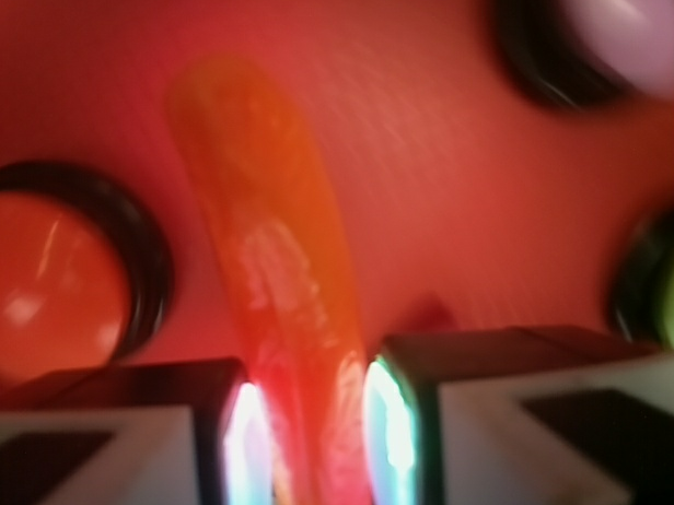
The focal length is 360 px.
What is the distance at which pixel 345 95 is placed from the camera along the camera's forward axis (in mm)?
112

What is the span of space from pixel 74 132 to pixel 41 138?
0.01 metres

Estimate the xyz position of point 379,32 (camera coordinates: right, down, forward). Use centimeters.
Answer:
(1.3, -6.6, 10.7)

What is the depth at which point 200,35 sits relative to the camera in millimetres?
102

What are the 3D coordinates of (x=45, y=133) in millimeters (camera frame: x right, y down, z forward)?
(-92, -38, 103)

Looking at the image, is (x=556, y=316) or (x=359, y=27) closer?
(x=359, y=27)

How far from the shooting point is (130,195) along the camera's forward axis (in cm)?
11.2

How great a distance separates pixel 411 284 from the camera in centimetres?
13.7

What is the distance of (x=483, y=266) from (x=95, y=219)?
13.3 cm

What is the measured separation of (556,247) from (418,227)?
0.185 ft

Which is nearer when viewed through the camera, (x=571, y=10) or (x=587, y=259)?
(x=571, y=10)

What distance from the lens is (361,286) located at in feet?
0.44

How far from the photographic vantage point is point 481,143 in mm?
123

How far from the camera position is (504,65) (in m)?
0.12

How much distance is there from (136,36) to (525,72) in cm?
12.2

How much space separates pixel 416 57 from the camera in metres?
0.11

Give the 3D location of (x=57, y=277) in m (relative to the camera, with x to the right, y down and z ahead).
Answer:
(-0.082, 0.007, 0.098)

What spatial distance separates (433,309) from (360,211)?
0.05 metres

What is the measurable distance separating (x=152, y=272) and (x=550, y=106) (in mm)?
146

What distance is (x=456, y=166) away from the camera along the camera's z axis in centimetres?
12.4

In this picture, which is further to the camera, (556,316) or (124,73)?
(556,316)
